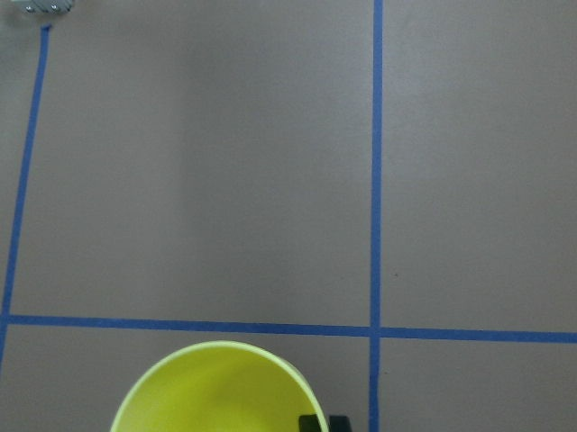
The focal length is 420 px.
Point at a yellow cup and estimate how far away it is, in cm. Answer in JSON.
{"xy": [219, 386], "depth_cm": 22.4}
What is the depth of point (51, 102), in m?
0.486
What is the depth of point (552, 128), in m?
0.432
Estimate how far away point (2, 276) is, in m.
0.454
